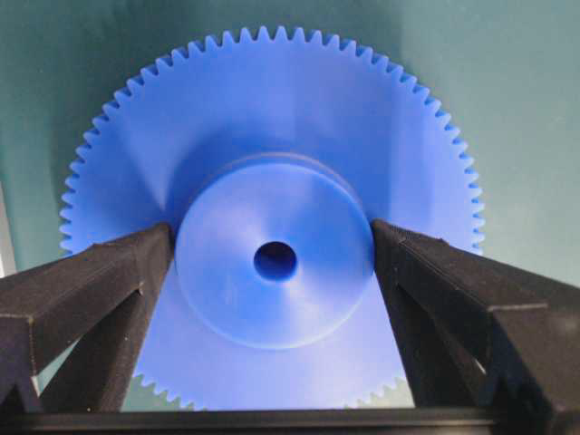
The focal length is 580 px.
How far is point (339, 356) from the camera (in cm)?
18.5
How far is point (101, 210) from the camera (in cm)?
17.2
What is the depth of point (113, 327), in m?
0.140
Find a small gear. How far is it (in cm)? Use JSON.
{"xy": [273, 180], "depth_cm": 16.2}
